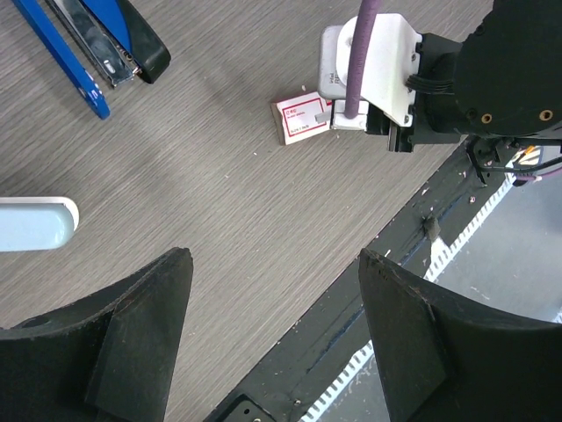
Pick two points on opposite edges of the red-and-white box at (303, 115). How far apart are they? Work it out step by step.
True size ~ 3.8 cm
Edges: (298, 97), (309, 136)
Size in the image = sqrt((309 - 298)**2 + (136 - 97)**2) = 41 px
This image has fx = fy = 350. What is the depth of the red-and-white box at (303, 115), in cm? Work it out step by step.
Depth = focal length * true size / size in the image = 350 * 3.8 / 41 = 32.4 cm
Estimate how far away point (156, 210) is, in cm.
29.0
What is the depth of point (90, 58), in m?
0.242
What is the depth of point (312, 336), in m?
0.392
